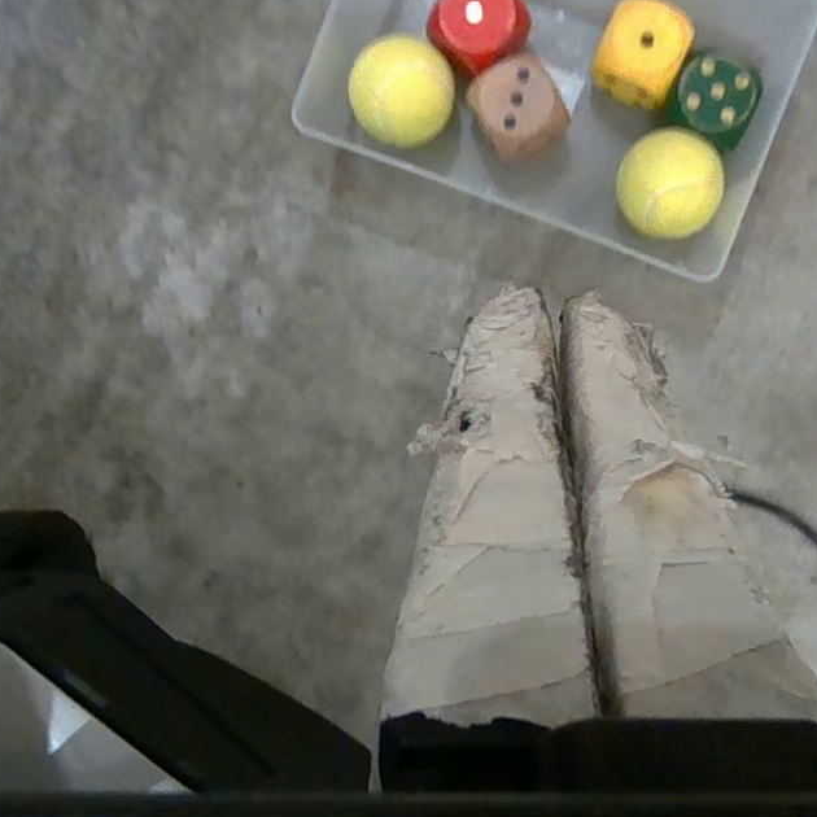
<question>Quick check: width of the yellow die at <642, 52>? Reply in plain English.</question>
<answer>Just about 1.9 inches.</answer>
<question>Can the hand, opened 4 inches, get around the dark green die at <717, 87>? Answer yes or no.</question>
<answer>Yes.</answer>
